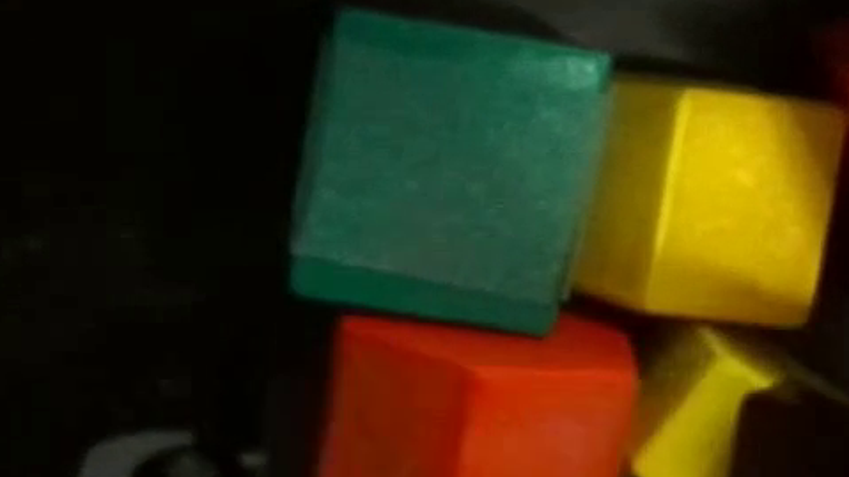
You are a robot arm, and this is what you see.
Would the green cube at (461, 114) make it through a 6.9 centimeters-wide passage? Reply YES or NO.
YES

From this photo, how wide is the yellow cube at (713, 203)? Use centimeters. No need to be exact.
3 centimeters

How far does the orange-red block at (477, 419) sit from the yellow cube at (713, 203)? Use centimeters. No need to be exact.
4 centimeters

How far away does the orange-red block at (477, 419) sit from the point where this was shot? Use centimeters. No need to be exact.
15 centimeters

